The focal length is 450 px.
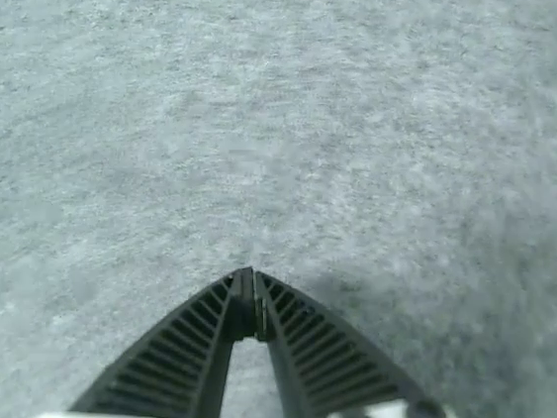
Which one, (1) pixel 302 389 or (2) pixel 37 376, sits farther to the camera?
(2) pixel 37 376

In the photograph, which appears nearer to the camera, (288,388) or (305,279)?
(288,388)

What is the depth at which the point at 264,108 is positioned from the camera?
15.0 cm

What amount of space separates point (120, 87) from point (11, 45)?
1.64 inches

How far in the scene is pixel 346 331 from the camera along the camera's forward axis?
0.316 ft

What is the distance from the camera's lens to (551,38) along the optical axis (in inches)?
6.24

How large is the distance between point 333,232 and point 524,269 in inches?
2.24

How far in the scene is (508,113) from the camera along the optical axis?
15.0 centimetres

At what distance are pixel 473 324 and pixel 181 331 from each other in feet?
0.268

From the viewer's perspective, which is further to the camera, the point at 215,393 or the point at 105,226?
the point at 105,226

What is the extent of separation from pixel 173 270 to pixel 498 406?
9.6 centimetres

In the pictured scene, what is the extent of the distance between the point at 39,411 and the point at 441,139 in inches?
5.59

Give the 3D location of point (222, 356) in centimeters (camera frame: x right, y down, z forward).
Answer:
(-1.2, 3.2, 9.9)

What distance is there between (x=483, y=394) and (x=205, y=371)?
3.18 inches

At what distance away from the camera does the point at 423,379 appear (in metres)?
0.123

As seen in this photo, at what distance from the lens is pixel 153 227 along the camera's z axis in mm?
133

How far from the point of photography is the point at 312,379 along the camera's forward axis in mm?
85

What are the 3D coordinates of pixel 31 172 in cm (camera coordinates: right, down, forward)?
(-7.5, -1.1, 13.6)

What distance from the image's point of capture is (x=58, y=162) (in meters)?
0.138

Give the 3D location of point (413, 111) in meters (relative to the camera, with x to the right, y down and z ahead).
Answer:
(0.046, -0.033, 0.152)

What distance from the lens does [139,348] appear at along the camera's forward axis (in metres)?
0.092
